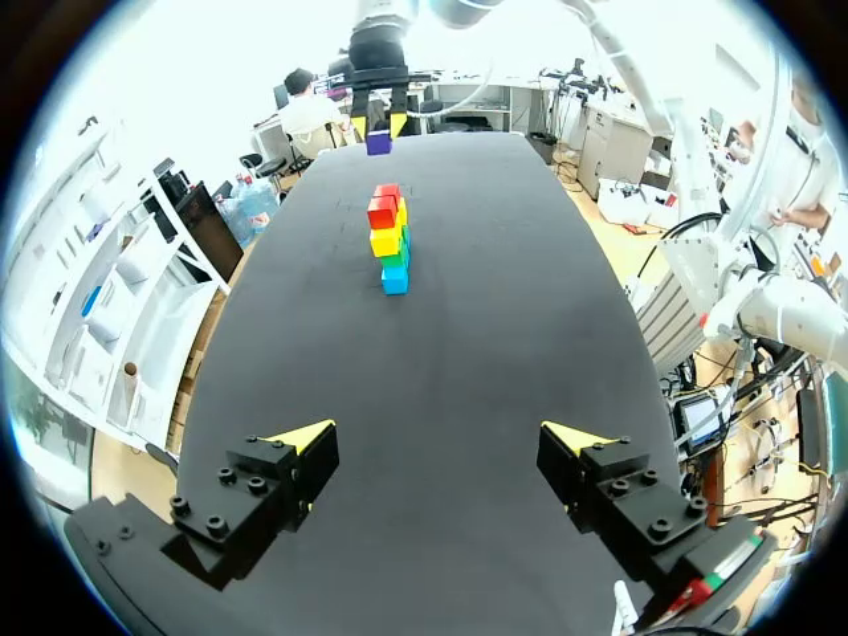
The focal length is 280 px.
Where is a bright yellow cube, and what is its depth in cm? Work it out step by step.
Location: (384, 239)
Edge pixels: (370, 242), (401, 234)
Apparent size = √((401 - 370)² + (242 - 234)²) = 32 px
Physical size ≈ 3.9 cm
Distance from the camera = focal length · physical size / apparent size = 280 · 3.9 / 32 = 34.1 cm
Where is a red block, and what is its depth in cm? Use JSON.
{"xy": [380, 208], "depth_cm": 31.0}
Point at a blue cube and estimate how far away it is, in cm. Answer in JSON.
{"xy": [395, 277], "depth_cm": 36.5}
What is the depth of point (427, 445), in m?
0.269
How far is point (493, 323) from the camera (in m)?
0.346
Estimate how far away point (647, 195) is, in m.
1.554
